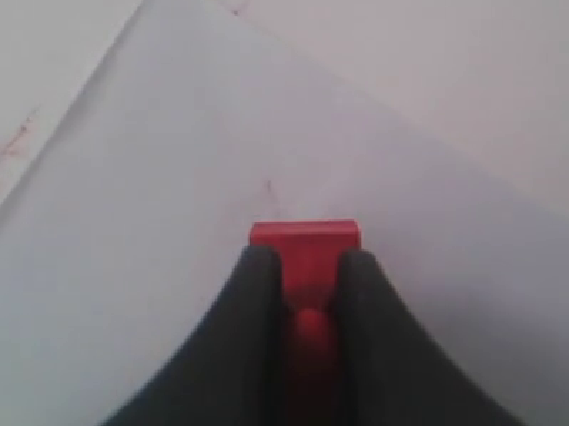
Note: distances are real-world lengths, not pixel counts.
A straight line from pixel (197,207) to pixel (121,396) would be 1.8 inches long.
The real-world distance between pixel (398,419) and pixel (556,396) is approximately 4.2 inches.
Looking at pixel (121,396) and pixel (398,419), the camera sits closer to pixel (398,419).
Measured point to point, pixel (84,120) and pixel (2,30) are 1.1 inches apart.
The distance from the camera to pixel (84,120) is 6.5 inches.
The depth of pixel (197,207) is 6.5 inches.
